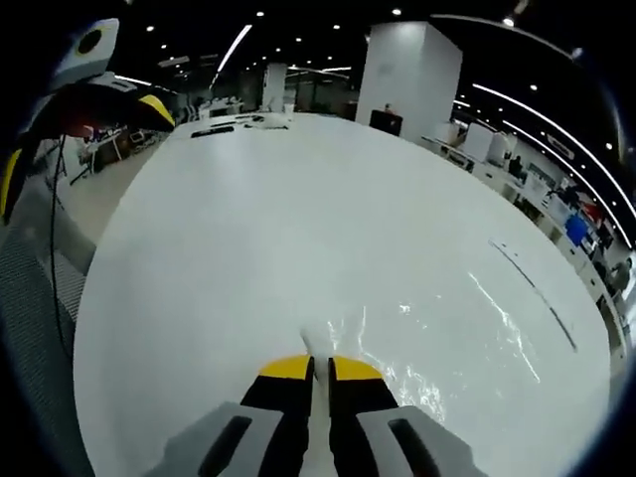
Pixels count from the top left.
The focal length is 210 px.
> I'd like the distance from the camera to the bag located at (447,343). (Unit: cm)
14.0 centimeters
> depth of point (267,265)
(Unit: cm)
18.1 centimeters
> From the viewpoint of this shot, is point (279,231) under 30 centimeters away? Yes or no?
yes
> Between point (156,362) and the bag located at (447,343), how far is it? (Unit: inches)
8.8 inches
